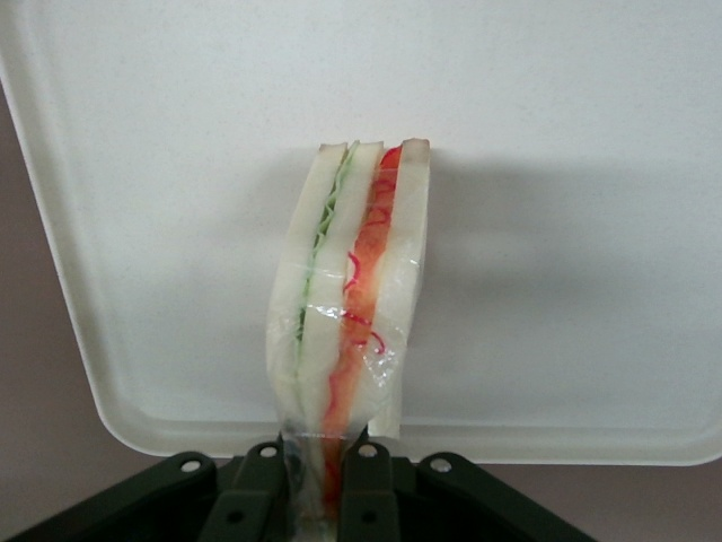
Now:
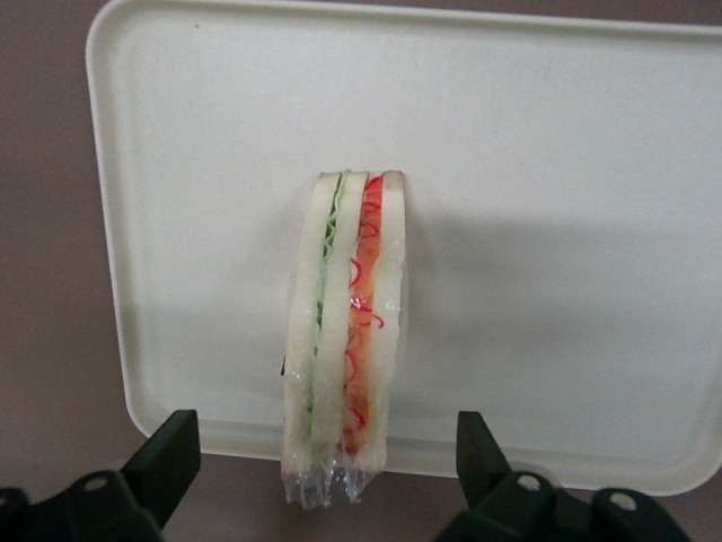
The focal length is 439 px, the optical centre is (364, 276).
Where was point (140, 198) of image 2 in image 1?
[79, 181]
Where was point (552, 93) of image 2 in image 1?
[555, 15]
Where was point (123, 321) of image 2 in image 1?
[81, 323]
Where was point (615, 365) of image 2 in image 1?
[635, 330]
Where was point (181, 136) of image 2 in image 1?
[116, 102]
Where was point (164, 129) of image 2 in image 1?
[95, 95]
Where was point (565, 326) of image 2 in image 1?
[579, 292]
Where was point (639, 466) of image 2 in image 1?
[662, 436]
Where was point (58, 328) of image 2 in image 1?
[10, 335]
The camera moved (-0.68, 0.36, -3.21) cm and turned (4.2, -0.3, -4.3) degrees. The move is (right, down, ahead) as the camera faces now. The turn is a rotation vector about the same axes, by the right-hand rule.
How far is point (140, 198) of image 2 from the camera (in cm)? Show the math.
In image 1: (79, 181)
Lens distortion: small
With the camera's turn undone = (79, 181) rotated by (-4.2, 0.3, 4.3) degrees = (93, 194)
Parallax in x = 93 - 140 = -47 px
Pixels from centre = 93 - 364 = -271 px
Depth = (focal length * move right - pixels from centre * move ahead) / parallax = (439 * (-0.68) - (-271) * (-3.21)) / (-47) = (-298.52 - 869.91) / (-47) = -1168.43 / (-47) = 24.9 cm
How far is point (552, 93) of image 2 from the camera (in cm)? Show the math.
In image 1: (555, 15)
Lens distortion: small
With the camera's turn undone = (555, 15) rotated by (-4.2, 0.3, 4.3) degrees = (568, 71)
Parallax in y = 71 - 93 = -22 px
Pixels from centre = 71 - 276 = -205 px
Depth = (focal length * move down - pixels from centre * move ahead) / parallax = (439 * 0.36 - (-205) * (-3.21)) / (-22) = (158.04 - 658.05) / (-22) = -500.01 / (-22) = 22.7 cm
